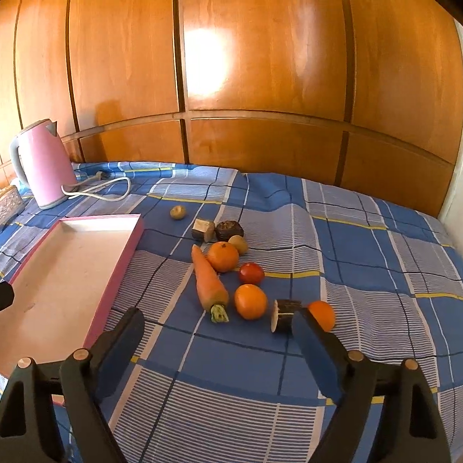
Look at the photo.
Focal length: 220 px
Confirm or deny: the carrot is wider than 1.8 cm.
Answer:
yes
Please tell me whether the pink-rimmed box or the pink kettle is farther from the camera.
Answer:
pink kettle
depth of the red tomato
Measure in centimeters. No need to be exact. Leave out the unit.
Answer:
25
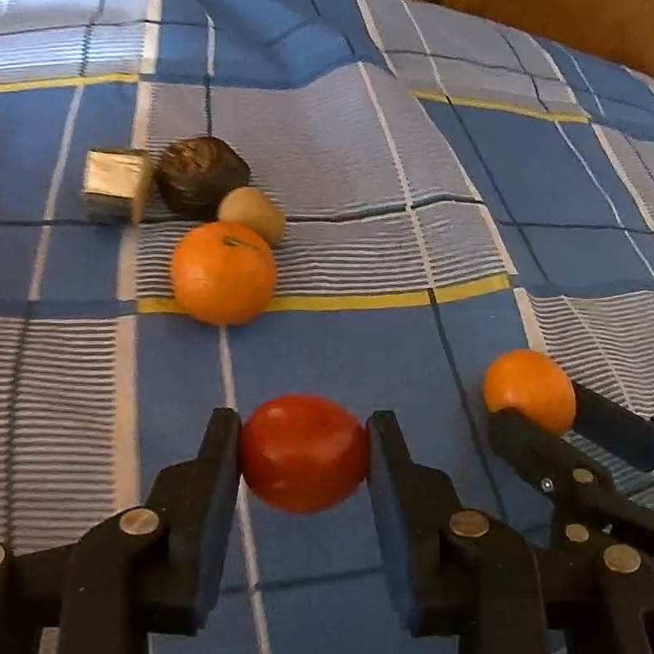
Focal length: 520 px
Confirm or deny: the orange at column 223, row 270 is wider than 8 cm.
Answer:
no
Please tell me whether the small brown fruit at column 246, row 206 or the red tomato is farther from the camera.
Answer:
small brown fruit
depth of the orange at column 223, row 270
Measure in centimeters. No need to be exact. Leave out the unit.
Answer:
18
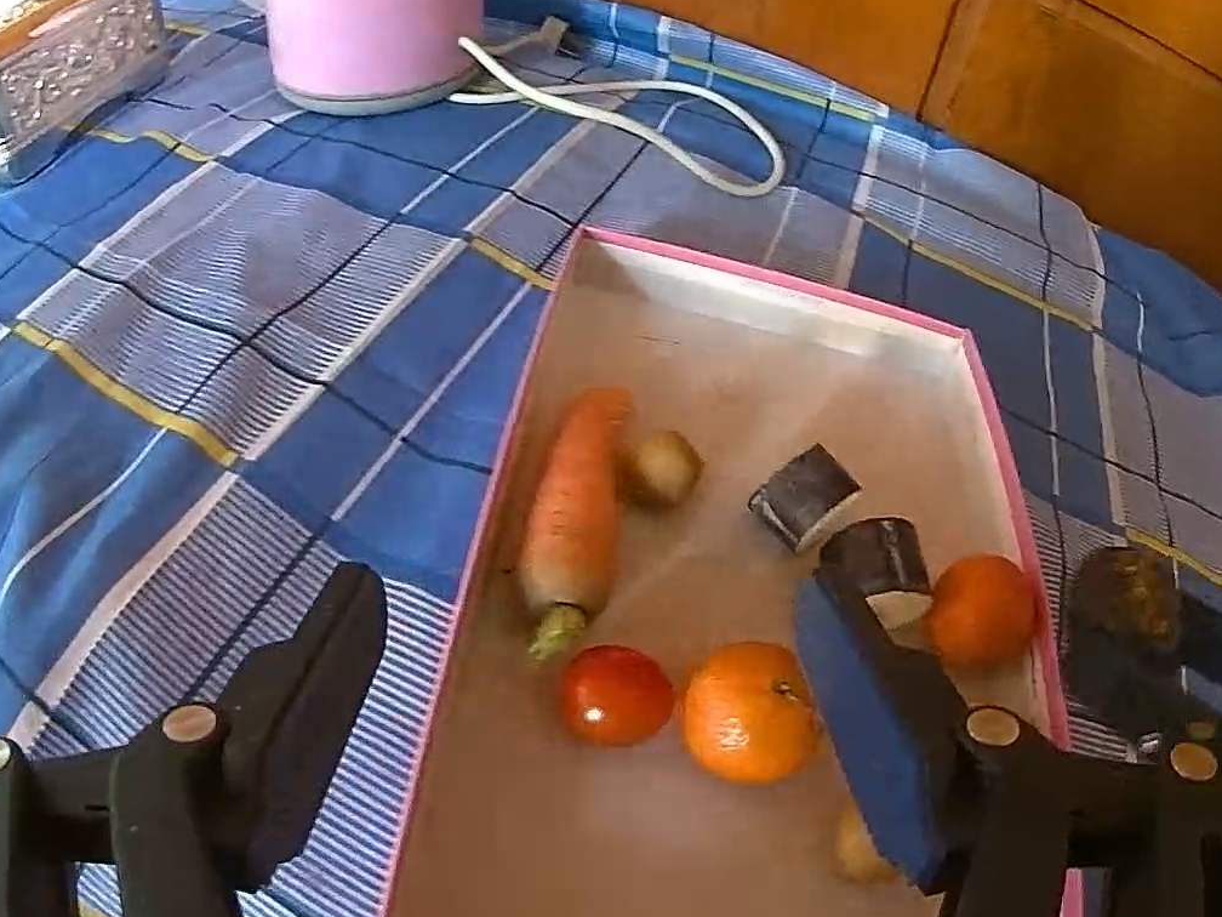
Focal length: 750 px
Please tell me whether the silver tissue box or the blue checked bedsheet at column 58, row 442 is farther from the camera.
Answer:
silver tissue box
depth of the carrot
Measure in centimeters. No need to be exact. Leave out the unit.
Answer:
21
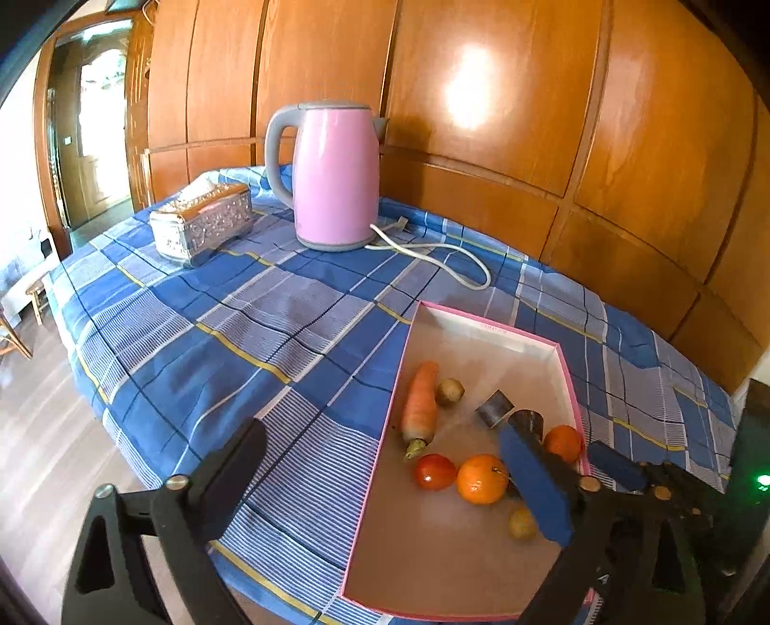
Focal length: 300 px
Please tell me whether the silver tissue box at column 188, row 229 or the shallow pink-rimmed box at column 429, row 556 is farther from the camera.
Answer:
silver tissue box
depth of the carrot
Measure in centimeters. No need to be exact. Leave out the unit.
Answer:
22
